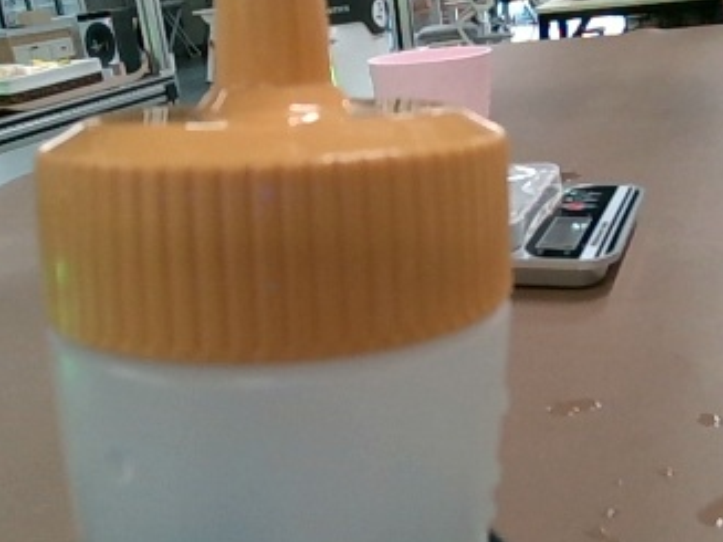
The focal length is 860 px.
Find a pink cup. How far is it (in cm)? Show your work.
Pixel: (434, 76)
Edges: (372, 80), (489, 80)
Apparent size = 489 - 372 = 117 px
Actual size ≈ 6.9 cm
Depth = focal length · actual size / apparent size = 860 · 6.9 / 117 = 50.7 cm
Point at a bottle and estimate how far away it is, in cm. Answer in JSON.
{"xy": [281, 324], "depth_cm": 7.8}
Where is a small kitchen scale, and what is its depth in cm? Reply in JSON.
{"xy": [571, 231], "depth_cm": 48.7}
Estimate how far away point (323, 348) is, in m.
0.08
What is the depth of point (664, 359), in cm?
37.2
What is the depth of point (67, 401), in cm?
9.0
